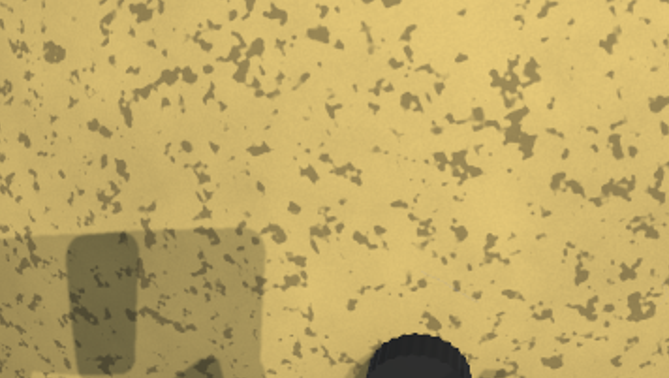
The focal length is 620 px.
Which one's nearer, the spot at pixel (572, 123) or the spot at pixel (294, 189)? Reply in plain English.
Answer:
The spot at pixel (572, 123) sits closer.
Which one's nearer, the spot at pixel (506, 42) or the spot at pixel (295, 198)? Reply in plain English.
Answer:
The spot at pixel (506, 42) sits closer.
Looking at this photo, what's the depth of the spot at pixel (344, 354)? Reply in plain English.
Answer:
It's 18.2 cm away.
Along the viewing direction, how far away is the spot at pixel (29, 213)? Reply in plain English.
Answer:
The camera is 18.9 cm from the spot at pixel (29, 213).
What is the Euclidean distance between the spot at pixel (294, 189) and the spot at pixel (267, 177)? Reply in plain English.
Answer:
Roughly 0.8 cm in a straight line.
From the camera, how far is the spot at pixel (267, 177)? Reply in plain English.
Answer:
The camera is 16.7 cm from the spot at pixel (267, 177).
